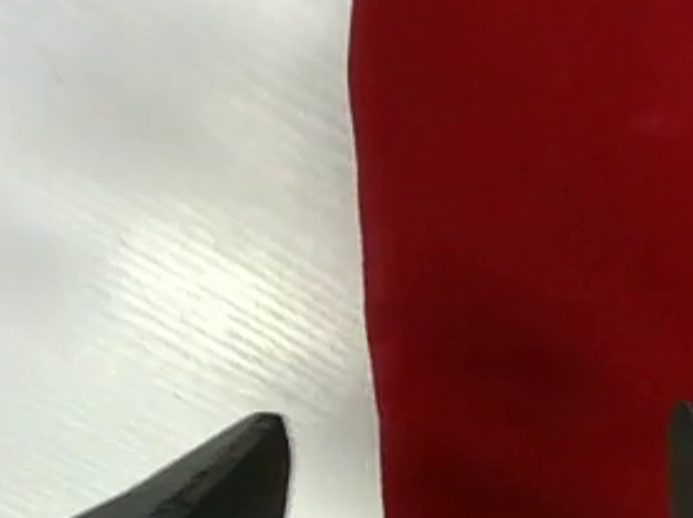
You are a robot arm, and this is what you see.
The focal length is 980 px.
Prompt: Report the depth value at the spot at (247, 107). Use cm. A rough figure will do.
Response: roughly 24 centimetres

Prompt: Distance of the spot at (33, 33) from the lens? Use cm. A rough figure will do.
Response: roughly 24 centimetres

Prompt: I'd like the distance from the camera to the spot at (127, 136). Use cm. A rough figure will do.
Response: roughly 24 centimetres

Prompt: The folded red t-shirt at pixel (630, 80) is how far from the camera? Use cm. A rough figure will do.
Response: roughly 19 centimetres

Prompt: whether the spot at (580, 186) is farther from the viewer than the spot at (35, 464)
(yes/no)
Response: no

